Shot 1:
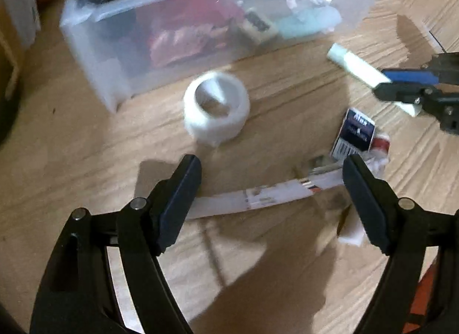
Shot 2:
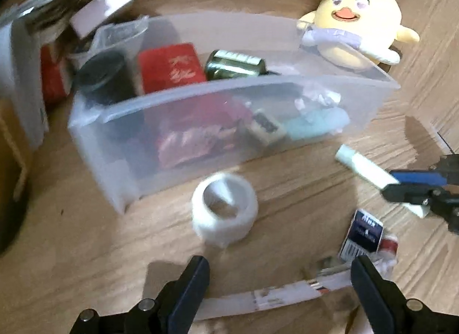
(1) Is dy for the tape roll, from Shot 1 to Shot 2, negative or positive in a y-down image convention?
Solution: positive
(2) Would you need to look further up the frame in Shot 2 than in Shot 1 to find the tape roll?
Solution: no
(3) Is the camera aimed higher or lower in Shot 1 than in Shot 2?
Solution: lower
